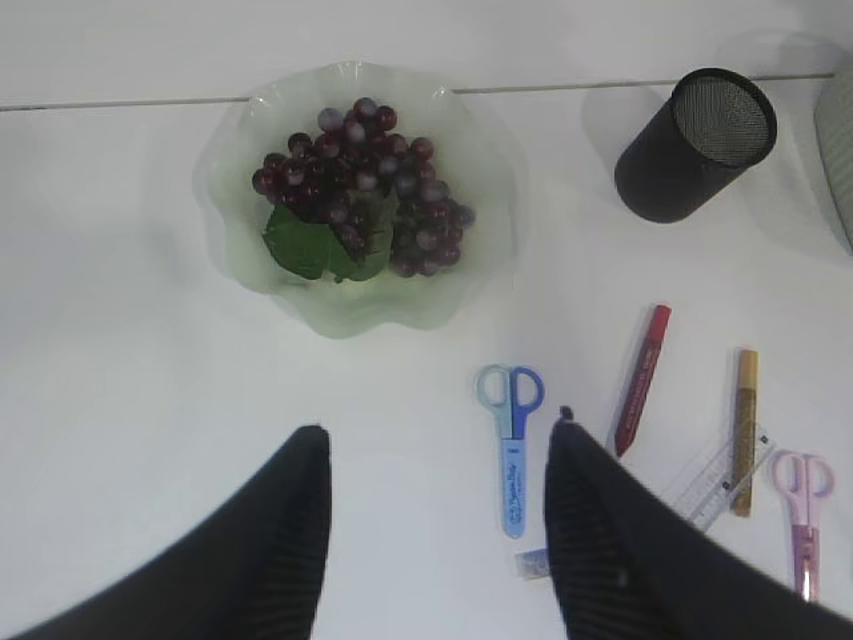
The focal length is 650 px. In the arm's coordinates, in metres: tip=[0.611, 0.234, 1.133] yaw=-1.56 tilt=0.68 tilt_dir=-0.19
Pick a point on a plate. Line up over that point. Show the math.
Plate: at (241, 187)
Going straight down, the gripper lands at: (348, 491)
Gap right in the picture ~ -0.087 m
Gap up in the picture ~ 0.207 m
Picture right, in the arm's axes = (cos(yaw), sin(yaw)) = (cos(-1.56), sin(-1.56)) = (0.011, -1.000)
Picture up, in the arm's axes = (-sin(yaw), cos(yaw)) = (1.000, 0.011)
Move = gap right * picture right + gap up * picture up = -0.087 * (0.011, -1.000) + 0.207 * (1.000, 0.011) = (0.206, 0.089) m
Target = tip + move = (0.611, 0.234) + (0.206, 0.089) = (0.817, 0.323) m
Length of the move = sqrt(0.206**2 + 0.089**2) = 0.224 m
Lined up already (within 0.02 m)? 0.224 >= 0.02, so no
